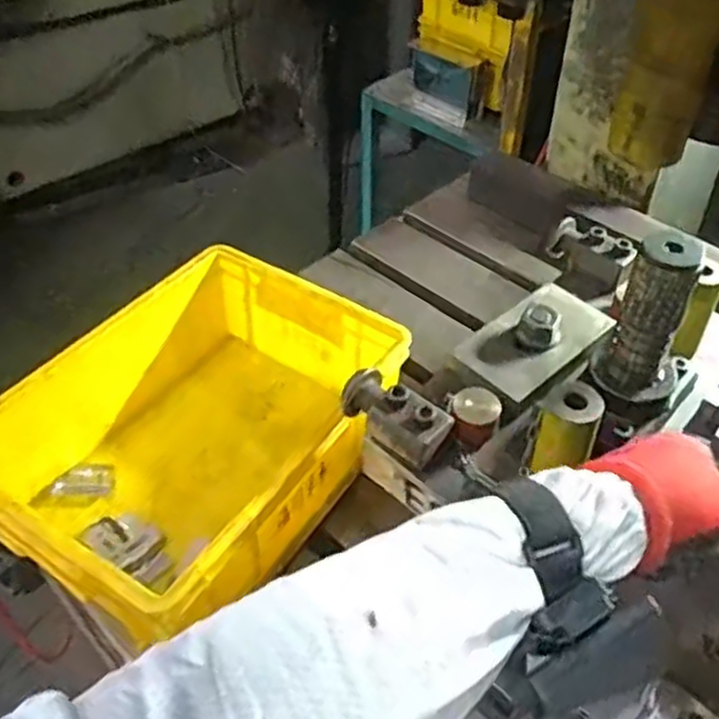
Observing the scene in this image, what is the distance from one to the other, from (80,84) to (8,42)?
0.855 feet

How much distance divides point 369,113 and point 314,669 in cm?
152.9

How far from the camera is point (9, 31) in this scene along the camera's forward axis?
2.37 meters

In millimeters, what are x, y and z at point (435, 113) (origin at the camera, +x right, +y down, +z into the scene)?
(171, -553, 1596)

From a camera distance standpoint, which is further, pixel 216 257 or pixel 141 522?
pixel 216 257

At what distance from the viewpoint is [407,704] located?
29.2cm

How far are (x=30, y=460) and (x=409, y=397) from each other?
14.69 inches

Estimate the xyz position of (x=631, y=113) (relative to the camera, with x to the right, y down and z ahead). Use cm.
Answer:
(13.8, -12.4, 35.4)

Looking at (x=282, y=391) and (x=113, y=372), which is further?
(x=282, y=391)

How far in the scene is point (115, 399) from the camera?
0.78 metres

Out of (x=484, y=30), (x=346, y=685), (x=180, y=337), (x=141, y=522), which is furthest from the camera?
(x=484, y=30)

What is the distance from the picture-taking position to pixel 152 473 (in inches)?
29.80

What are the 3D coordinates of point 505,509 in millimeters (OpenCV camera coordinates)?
(68, 68, 351)

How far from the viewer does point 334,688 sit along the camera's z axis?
28.7 centimetres

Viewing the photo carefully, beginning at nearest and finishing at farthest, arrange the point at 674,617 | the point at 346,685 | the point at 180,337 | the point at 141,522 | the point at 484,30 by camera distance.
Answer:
the point at 346,685, the point at 674,617, the point at 141,522, the point at 180,337, the point at 484,30

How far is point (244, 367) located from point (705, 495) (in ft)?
1.88

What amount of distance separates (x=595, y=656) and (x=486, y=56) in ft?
4.51

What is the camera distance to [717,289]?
0.63m

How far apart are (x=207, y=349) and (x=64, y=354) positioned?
181mm

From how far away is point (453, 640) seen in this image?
306 mm

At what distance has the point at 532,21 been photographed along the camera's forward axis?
1.18 meters

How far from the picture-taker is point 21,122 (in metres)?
2.56

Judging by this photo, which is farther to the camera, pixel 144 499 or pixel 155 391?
pixel 155 391
